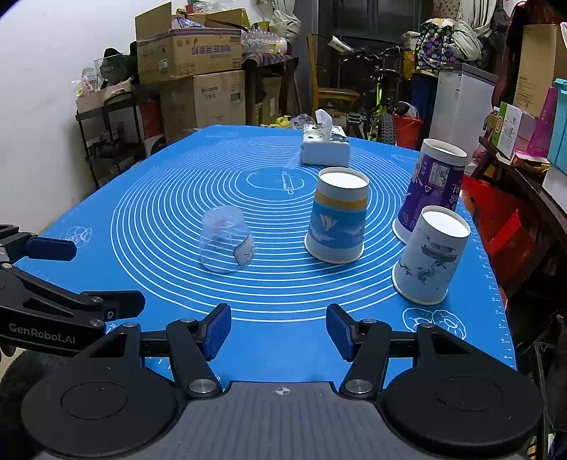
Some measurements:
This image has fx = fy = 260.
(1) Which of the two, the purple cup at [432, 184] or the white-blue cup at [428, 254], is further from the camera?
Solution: the purple cup
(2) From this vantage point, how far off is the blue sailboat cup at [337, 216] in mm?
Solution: ~254 millimeters
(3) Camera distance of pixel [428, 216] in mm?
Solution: ~212 millimeters
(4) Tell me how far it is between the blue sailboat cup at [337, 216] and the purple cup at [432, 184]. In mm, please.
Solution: ~121 millimeters
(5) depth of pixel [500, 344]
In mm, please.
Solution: ~187 millimeters
